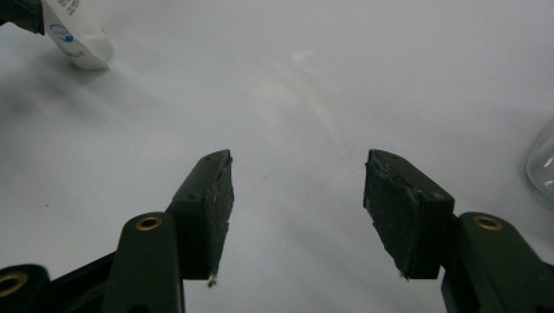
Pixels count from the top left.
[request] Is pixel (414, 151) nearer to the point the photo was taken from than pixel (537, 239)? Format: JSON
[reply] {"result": false}
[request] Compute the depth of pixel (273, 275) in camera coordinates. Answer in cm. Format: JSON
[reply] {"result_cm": 14.7}
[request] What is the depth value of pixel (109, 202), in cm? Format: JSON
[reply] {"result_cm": 19.1}
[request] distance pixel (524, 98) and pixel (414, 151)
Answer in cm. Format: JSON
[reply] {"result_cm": 7.9}
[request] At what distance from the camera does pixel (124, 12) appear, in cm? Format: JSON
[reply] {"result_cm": 34.3}
